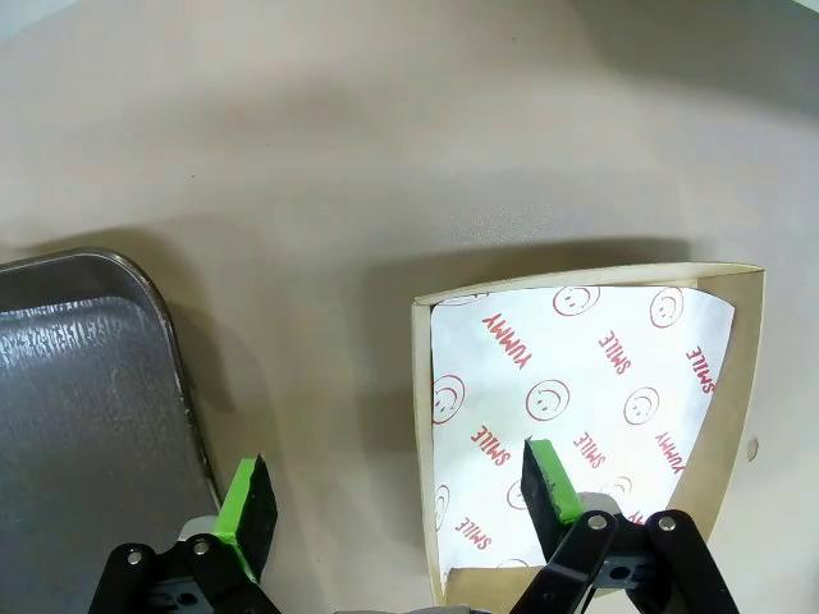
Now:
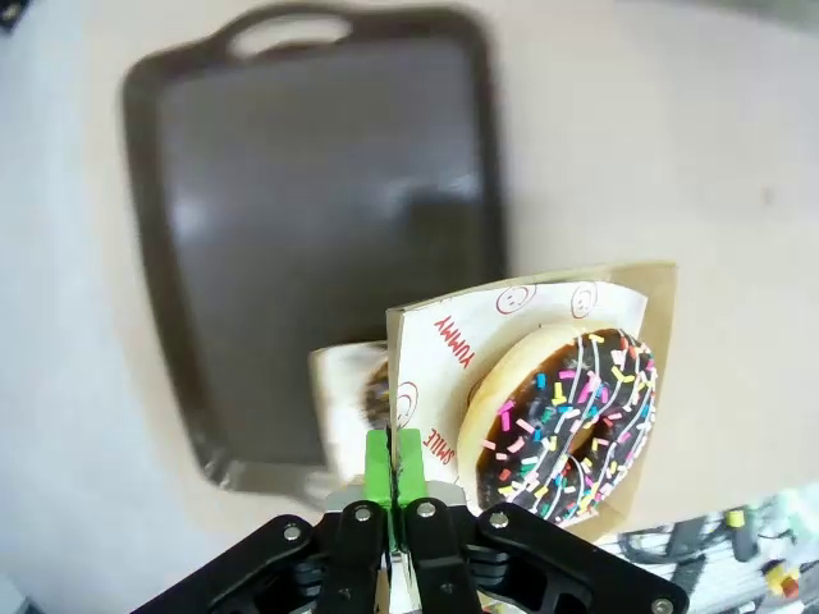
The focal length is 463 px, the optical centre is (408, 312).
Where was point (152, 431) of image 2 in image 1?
out of view
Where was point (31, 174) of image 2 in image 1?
out of view
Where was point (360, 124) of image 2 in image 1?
[40, 442]
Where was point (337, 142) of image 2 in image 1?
[25, 463]
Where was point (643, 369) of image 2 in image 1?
moved
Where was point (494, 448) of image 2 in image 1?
out of view
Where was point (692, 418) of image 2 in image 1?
out of view
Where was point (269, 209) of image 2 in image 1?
out of view
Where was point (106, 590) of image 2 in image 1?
out of view
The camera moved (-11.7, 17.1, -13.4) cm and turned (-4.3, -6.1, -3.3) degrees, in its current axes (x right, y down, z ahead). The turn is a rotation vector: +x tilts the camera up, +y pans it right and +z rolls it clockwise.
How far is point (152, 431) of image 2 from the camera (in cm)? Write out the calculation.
Match in image 1: out of view, so can't triangulate
Depth by eye ≈ 41.0 cm
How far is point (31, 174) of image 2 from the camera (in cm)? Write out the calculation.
Match in image 1: out of view, so can't triangulate
Depth by eye ≈ 32.7 cm
